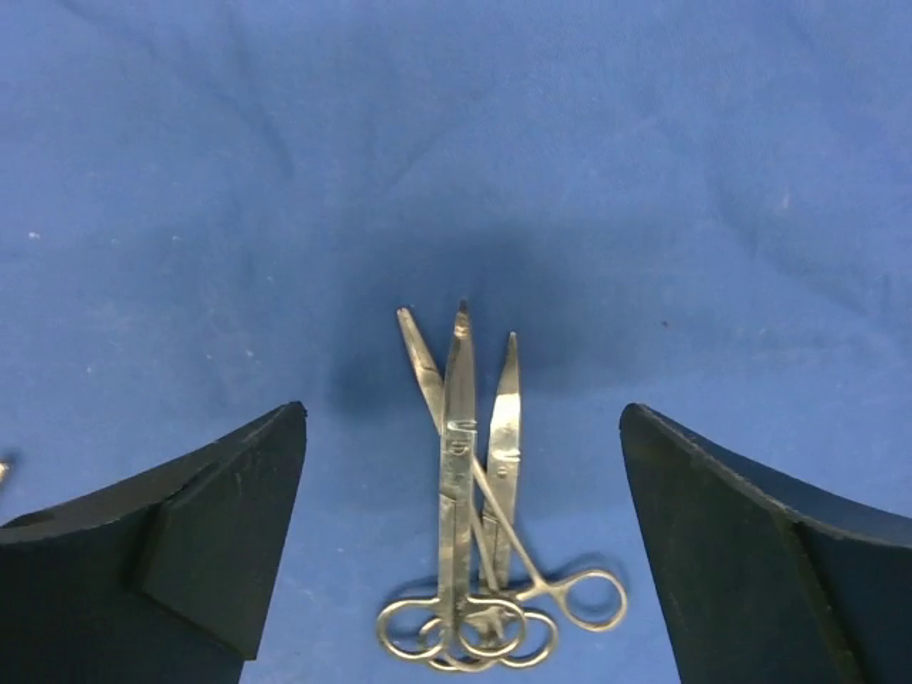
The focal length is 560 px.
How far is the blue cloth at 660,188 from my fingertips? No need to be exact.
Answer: 87 mm
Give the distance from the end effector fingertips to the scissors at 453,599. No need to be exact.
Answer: 86 mm
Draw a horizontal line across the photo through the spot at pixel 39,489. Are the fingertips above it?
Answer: yes
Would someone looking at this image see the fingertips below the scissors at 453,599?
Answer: no
